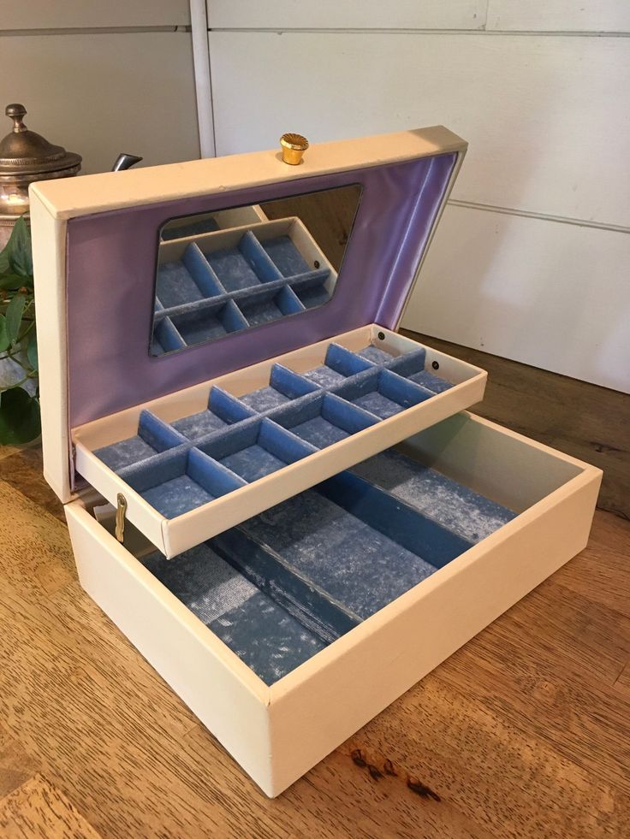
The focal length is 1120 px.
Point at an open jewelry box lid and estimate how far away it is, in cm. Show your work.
Pixel: (122, 267)
Opposite edges: (40, 339), (465, 150)
Size in the image = sqrt((465 - 40)^2 + (339 - 150)^2) = 465 px
Real size ≈ 27.5 cm
Distance = focal length * real size / size in the image = 1120 * 27.5 / 465 = 66.2 cm
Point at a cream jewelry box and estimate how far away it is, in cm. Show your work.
Pixel: (282, 435)
Opposite edges: (185, 163), (380, 707)
Size in the image = sqrt((380 - 185)^2 + (707 - 163)^2) = 578 px
Real size ≈ 35.7 cm
Distance = focal length * real size / size in the image = 1120 * 35.7 / 578 = 69.2 cm
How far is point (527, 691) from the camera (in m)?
0.640
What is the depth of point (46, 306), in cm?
61.0
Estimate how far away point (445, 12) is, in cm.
92.9
